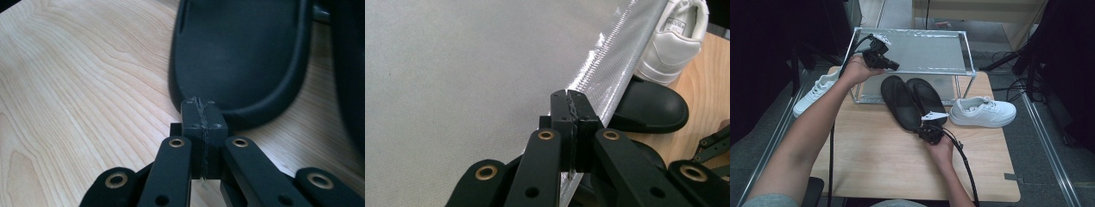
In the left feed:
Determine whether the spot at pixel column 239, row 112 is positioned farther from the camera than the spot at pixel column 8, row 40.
No.

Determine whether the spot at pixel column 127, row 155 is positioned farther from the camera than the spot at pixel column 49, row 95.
No.

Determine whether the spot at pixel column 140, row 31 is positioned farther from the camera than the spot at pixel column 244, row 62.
Yes.

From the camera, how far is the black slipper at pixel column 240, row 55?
Approximately 141 millimeters.

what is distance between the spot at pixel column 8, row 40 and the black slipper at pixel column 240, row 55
Approximately 325 millimeters.

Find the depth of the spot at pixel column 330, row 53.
Approximately 134 millimeters.

